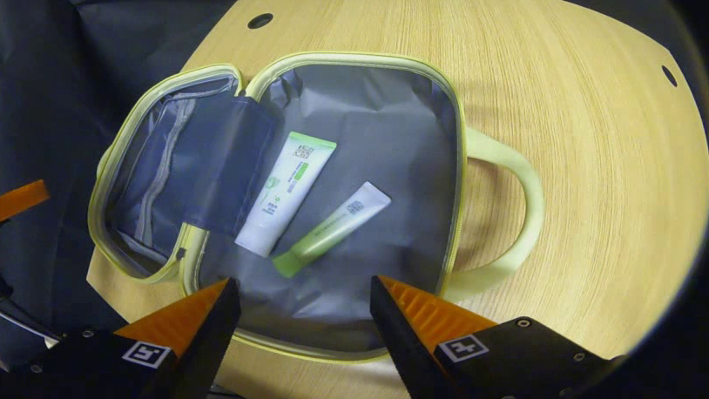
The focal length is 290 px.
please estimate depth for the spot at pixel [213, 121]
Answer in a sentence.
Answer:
The z-distance from the camera to the spot at pixel [213, 121] is 29.7 cm.
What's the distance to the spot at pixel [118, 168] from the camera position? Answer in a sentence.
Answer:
The spot at pixel [118, 168] lies at roughly 28.1 cm from the camera.
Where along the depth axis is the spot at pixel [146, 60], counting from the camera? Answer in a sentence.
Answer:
The distance from the camera to the spot at pixel [146, 60] is 49.5 cm.
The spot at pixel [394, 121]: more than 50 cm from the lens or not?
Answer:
no
